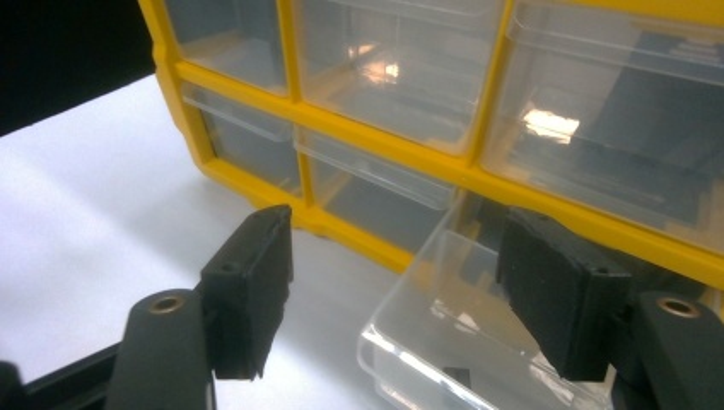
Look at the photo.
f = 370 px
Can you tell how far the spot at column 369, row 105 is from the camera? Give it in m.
0.218 m
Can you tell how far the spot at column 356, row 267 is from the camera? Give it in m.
0.296 m
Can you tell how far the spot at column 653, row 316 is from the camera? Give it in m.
0.062 m
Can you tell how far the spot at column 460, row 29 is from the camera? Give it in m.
0.163 m
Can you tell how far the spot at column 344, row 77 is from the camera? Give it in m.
0.218 m
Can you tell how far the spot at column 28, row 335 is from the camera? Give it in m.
0.254 m
